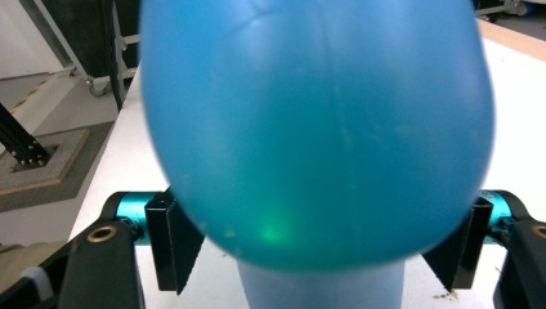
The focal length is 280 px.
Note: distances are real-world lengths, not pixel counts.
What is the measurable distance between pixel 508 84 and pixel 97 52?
6.599ft

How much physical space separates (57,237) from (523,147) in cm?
126.2

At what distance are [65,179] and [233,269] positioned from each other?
1.376 meters

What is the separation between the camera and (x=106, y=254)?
0.190 feet

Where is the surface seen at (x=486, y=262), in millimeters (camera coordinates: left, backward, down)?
(-119, -154, 59)

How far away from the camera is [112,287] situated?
0.160 ft

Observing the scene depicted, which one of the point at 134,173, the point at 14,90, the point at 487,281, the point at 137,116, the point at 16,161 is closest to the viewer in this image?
the point at 487,281

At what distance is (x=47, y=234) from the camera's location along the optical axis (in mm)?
999

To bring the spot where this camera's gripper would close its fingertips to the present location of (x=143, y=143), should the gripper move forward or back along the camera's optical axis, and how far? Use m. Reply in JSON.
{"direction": "forward", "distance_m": 0.180}

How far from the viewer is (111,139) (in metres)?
0.308

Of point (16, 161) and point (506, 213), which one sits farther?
point (16, 161)

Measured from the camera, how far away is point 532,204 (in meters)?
0.175

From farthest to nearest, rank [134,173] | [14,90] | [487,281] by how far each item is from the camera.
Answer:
[14,90] > [134,173] > [487,281]

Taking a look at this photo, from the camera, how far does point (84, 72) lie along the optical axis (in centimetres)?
176.9

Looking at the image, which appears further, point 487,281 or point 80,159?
point 80,159

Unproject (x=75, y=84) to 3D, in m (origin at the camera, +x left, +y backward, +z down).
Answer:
(1.456, -2.053, -0.525)

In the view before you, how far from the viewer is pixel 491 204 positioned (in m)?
0.074

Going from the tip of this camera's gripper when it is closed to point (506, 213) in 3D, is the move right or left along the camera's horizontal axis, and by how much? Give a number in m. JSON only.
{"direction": "right", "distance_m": 0.053}

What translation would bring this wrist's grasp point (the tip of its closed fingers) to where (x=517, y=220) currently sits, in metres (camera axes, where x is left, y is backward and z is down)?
(-0.053, 0.042, 0.008)

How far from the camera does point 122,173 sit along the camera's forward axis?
261mm

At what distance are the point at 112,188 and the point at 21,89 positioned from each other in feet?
8.537

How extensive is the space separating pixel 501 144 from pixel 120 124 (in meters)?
0.378

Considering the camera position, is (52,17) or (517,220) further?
(52,17)

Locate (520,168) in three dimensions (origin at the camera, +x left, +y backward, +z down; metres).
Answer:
(-0.176, -0.197, 0.009)

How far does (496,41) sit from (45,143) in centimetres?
179.9

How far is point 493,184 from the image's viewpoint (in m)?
0.190

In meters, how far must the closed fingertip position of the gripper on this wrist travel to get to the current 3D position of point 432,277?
0.106
